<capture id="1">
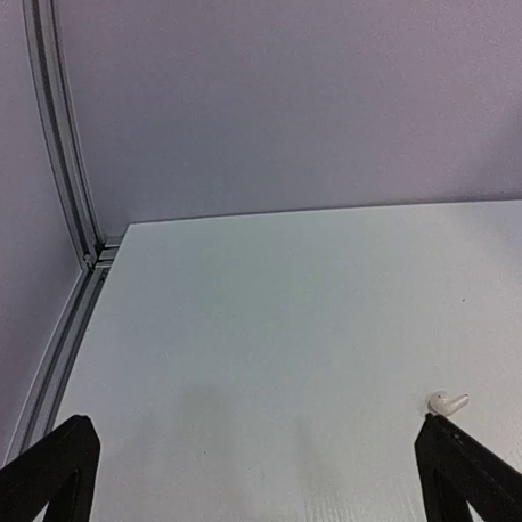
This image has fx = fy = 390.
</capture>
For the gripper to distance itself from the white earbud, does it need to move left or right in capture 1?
left
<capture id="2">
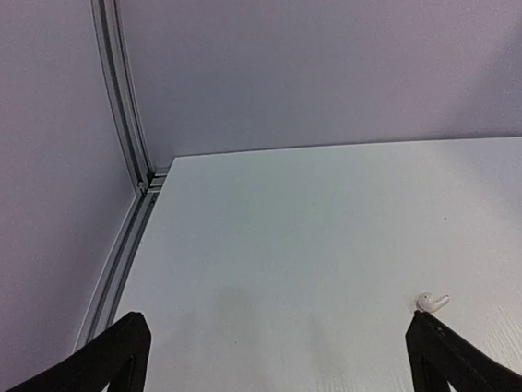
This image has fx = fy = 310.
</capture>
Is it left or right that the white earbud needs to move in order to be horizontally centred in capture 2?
left
